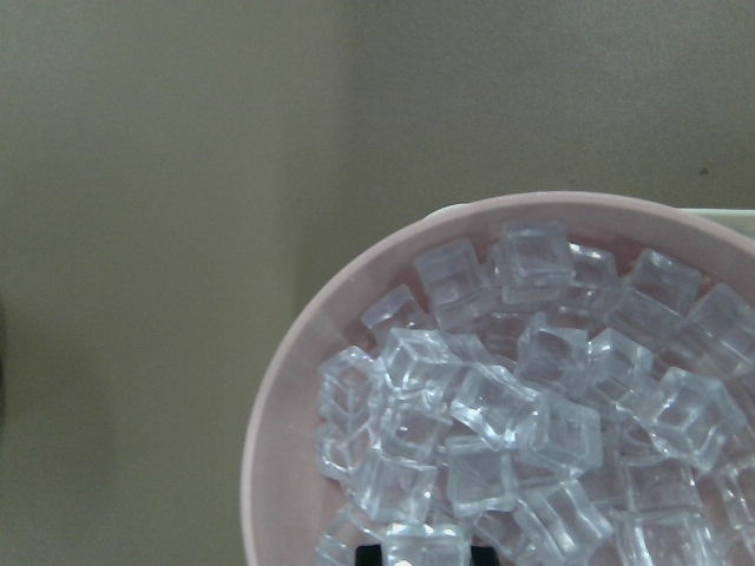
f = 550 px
the ice near (480,476) span across (mm):
23
